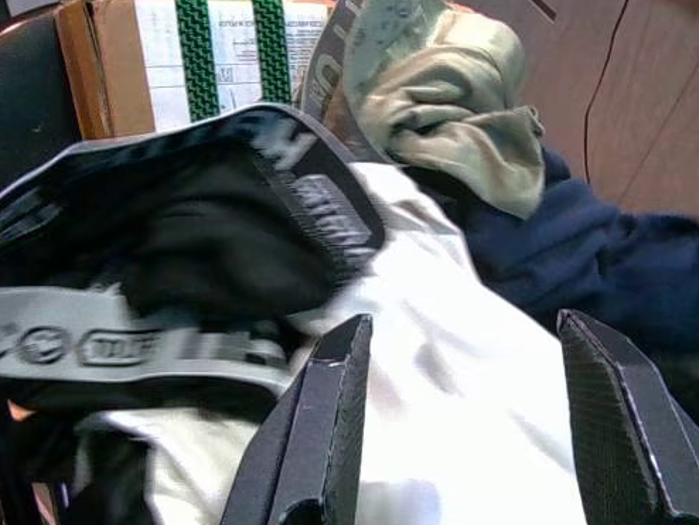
(1) depth of the white garment located at (460, 392)
[a] 19.2 centimeters
[b] 9.2 centimeters
Solution: a
(2) Let me know whether the point at (227, 75) is farther from the camera than 60 centimeters.
[a] No
[b] Yes
Solution: a
(3) Find the distance between the point at (562, 323) and the camera.
[a] 10.3 centimeters
[b] 18.3 centimeters
Solution: a
